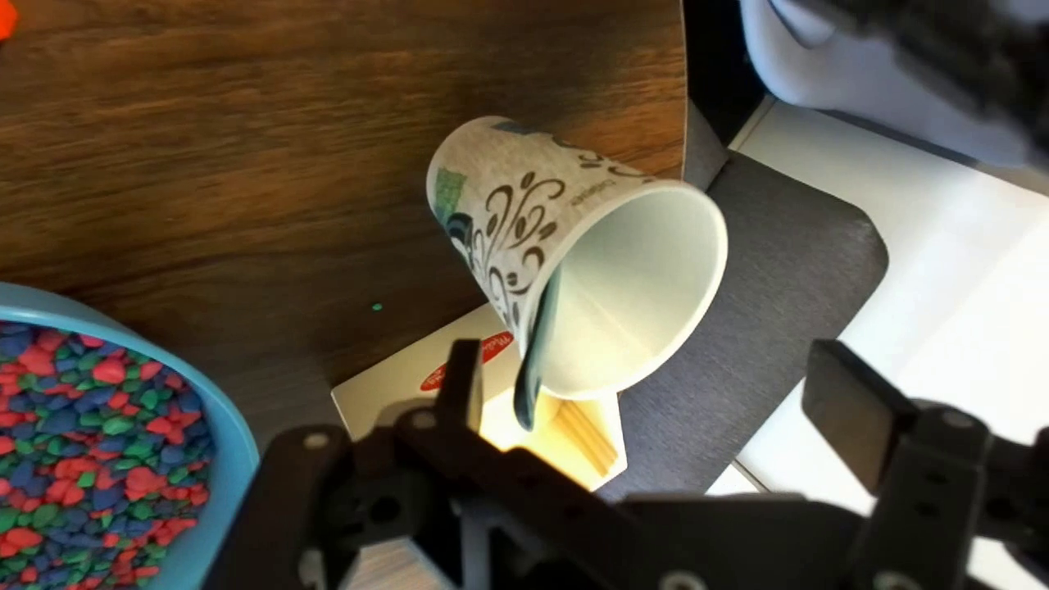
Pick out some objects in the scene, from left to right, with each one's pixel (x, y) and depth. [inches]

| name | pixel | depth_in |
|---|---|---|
| colorful gravel | [106, 451] | 8.2 |
| blue bowl | [188, 560] | 9.6 |
| patterned paper cup | [641, 257] | 9.7 |
| light gray plastic chair | [801, 57] | 51.9 |
| dark gray chair | [803, 260] | 49.3 |

